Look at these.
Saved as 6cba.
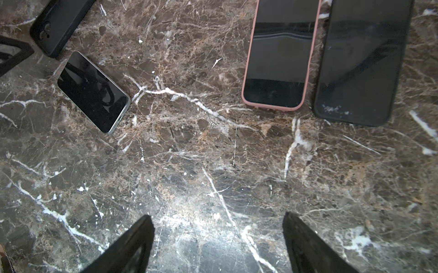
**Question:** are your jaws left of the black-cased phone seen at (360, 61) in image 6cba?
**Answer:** Yes

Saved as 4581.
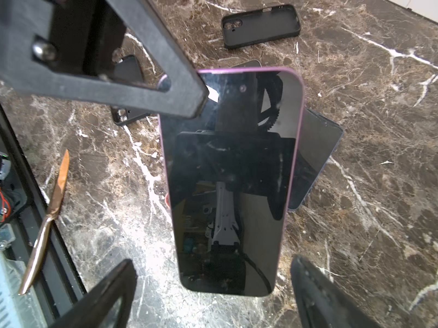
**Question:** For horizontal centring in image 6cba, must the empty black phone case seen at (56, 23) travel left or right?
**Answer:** right

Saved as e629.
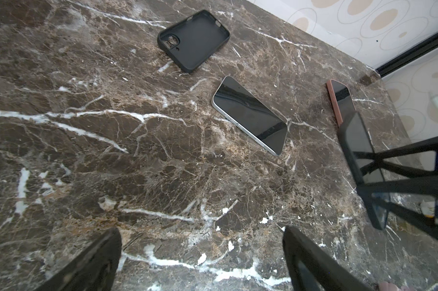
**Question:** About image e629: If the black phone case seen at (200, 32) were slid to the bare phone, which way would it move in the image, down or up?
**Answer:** down

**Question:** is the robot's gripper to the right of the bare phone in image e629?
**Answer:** No

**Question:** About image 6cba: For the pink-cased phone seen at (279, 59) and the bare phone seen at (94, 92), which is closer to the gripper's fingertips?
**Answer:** pink-cased phone

